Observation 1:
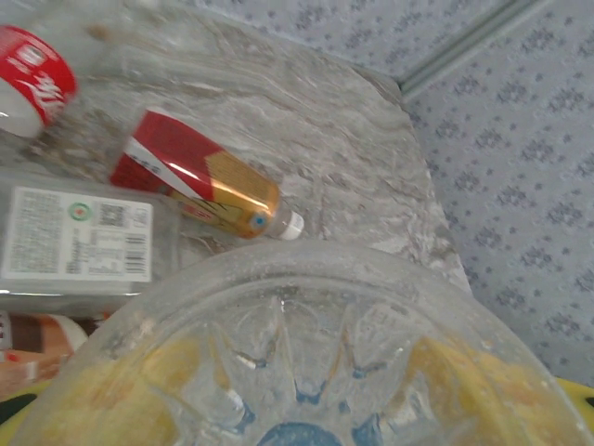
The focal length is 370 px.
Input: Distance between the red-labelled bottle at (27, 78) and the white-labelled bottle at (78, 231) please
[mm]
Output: Looks like 110 millimeters.
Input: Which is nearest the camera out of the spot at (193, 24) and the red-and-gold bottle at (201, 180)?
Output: The red-and-gold bottle at (201, 180) sits closer.
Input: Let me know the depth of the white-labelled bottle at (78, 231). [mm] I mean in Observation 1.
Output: Roughly 242 millimeters.
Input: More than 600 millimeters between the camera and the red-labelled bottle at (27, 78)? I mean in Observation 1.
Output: No.
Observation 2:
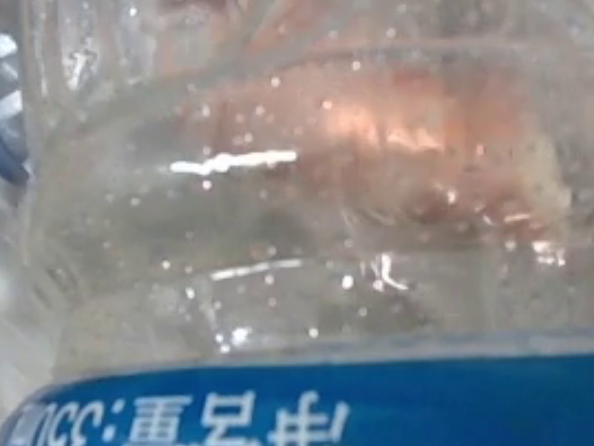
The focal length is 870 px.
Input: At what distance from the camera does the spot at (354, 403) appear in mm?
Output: That's 37 millimeters.
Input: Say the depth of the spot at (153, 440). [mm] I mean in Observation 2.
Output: It's 40 millimeters away.
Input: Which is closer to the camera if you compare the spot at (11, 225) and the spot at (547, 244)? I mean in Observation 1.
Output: the spot at (11, 225)
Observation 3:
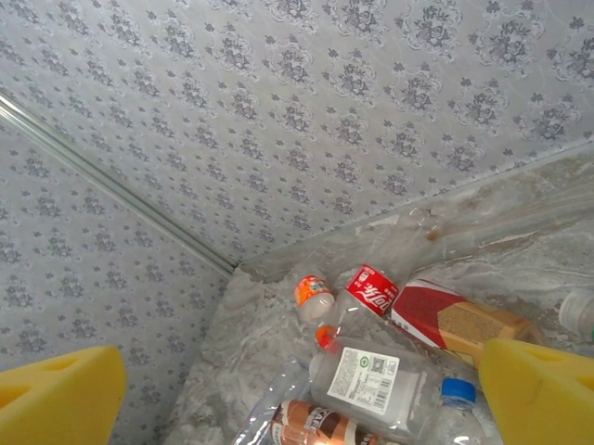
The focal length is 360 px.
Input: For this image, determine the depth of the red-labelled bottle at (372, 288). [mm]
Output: Roughly 480 millimeters.
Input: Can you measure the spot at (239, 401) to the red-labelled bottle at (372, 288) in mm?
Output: About 321 millimeters apart.
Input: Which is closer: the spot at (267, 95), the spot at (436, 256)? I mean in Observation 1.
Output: It's the spot at (267, 95).
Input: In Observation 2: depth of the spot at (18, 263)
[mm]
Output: Somewhere near 309 millimeters.
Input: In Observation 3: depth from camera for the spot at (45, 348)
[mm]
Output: The camera is 675 millimeters from the spot at (45, 348).
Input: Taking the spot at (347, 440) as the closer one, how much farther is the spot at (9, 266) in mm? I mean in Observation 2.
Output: Roughly 274 millimeters.
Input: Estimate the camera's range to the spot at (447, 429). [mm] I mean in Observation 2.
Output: Maybe 36 millimeters.
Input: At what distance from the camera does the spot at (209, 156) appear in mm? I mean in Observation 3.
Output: The camera is 693 millimeters from the spot at (209, 156).
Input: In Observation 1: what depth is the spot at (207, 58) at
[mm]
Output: It's about 436 millimeters away.
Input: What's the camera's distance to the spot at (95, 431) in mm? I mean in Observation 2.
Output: 42 millimeters from the camera.
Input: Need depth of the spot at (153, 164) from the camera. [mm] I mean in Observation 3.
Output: I'd estimate 763 millimeters.
